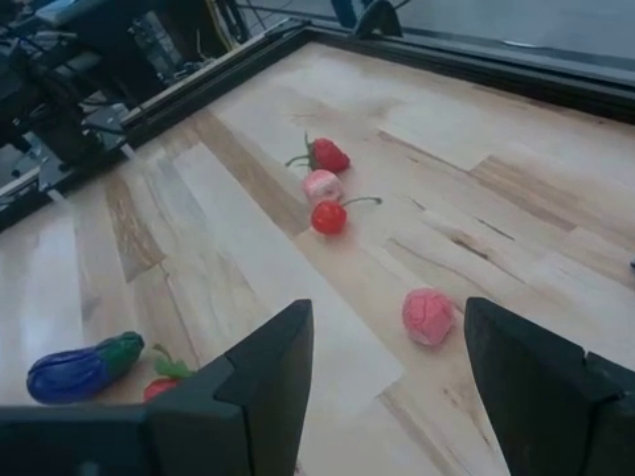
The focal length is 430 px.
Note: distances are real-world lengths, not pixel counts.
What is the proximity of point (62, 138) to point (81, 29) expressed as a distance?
48.8cm

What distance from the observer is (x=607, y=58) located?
173.8 centimetres

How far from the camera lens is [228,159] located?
480 millimetres

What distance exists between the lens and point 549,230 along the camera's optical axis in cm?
24.4

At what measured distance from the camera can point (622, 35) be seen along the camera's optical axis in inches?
71.45

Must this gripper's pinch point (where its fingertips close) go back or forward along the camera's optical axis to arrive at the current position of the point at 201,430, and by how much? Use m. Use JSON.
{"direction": "back", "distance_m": 0.061}

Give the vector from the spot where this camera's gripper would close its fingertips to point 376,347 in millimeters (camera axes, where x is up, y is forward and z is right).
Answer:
(-42, 131, 14)

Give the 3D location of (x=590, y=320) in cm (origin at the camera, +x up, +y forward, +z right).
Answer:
(-4.0, 19.8, 13.3)

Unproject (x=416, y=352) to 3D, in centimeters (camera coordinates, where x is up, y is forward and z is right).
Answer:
(-6.1, 22.6, 5.3)

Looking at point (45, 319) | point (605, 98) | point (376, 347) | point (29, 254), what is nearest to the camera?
point (376, 347)

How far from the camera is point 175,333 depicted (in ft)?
1.029

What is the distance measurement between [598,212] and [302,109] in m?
0.340

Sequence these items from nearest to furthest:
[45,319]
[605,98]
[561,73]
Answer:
[605,98] < [561,73] < [45,319]

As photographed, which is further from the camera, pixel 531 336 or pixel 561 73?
pixel 561 73

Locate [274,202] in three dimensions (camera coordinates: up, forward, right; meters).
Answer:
(0.031, 0.381, -0.037)

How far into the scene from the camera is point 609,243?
0.222m

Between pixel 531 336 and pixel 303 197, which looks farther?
pixel 303 197

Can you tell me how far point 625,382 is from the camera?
5.9cm

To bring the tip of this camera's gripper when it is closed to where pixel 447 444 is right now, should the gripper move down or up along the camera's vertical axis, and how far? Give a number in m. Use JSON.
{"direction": "down", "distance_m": 0.074}

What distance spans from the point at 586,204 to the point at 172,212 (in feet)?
1.195

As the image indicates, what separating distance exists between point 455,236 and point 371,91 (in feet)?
0.811

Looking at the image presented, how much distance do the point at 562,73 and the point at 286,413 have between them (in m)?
0.350

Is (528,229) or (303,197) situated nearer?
(528,229)

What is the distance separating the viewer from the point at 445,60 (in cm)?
41.3

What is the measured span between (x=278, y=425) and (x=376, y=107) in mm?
397

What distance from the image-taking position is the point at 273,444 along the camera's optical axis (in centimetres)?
7.2

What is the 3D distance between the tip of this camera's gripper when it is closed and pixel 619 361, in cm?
14.1
